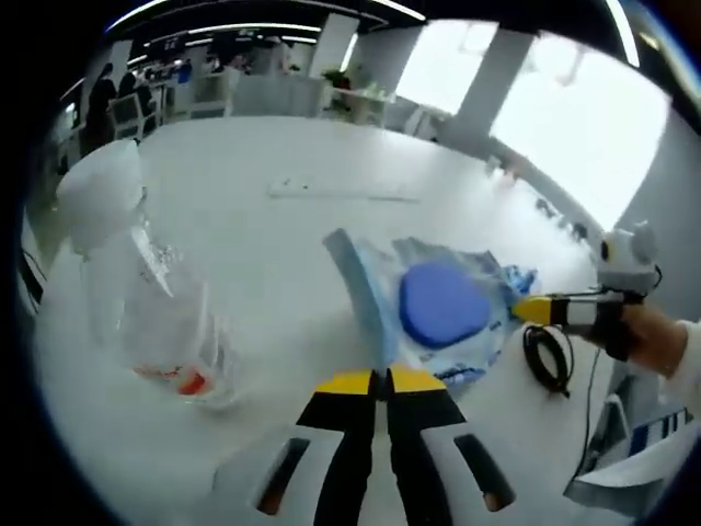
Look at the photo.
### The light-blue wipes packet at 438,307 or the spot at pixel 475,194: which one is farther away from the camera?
the spot at pixel 475,194

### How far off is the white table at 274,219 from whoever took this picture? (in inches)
11.4 inches

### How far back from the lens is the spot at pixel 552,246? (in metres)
0.632 metres

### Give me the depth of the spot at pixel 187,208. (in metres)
0.251 metres

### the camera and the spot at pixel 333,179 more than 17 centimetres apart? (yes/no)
yes

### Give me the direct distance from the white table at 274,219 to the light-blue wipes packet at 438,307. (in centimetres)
24.0 centimetres

